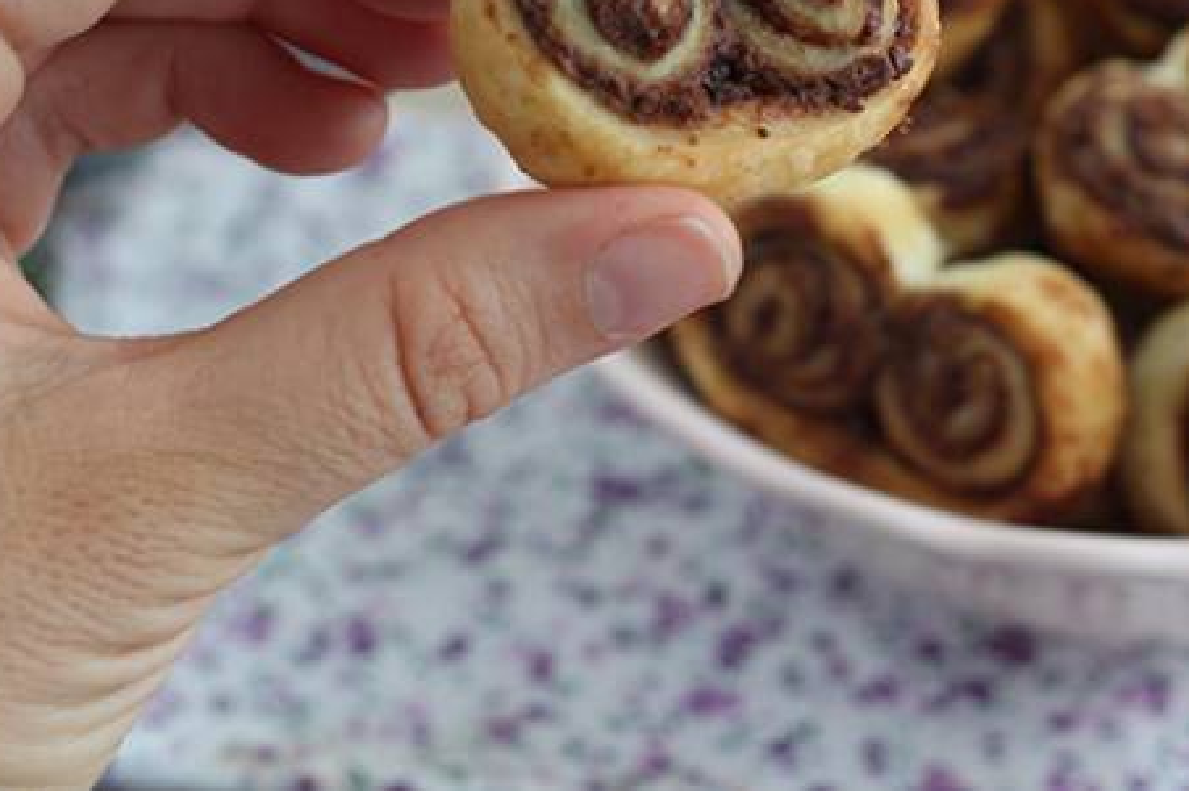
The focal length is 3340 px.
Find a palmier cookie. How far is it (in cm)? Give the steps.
Pixel: (693, 22)
Opposite edges: (456, 27), (935, 22)
Size in pixels = √((935 - 456)² + (27 - 22)²) = 479 px
Physical size ≈ 5.4 cm
Depth = focal length · physical size / size in pixels = 3340 · 5.4 / 479 = 37.7 cm
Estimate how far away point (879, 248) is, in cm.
49.9
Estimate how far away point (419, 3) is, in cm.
44.6
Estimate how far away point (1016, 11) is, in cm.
56.0
